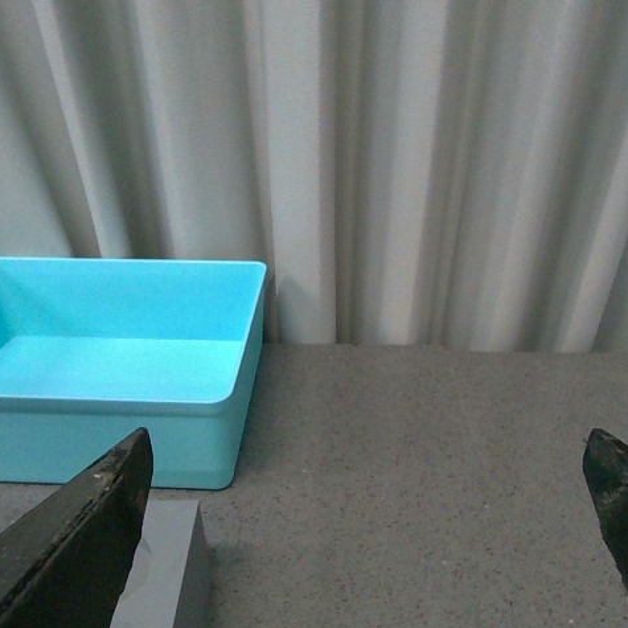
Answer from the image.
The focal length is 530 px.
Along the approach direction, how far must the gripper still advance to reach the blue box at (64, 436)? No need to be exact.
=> ~0.22 metres
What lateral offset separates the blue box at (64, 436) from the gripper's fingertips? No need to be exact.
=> Left: 0.20 metres
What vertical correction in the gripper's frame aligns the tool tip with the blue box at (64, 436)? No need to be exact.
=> Down: 0.20 metres
